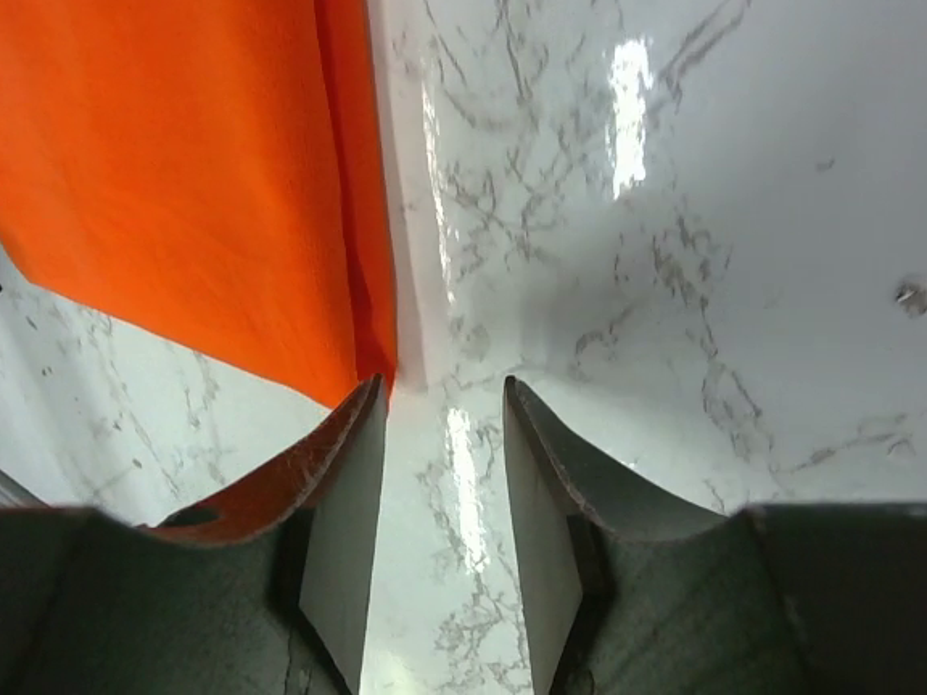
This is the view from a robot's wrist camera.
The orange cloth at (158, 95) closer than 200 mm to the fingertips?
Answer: Yes
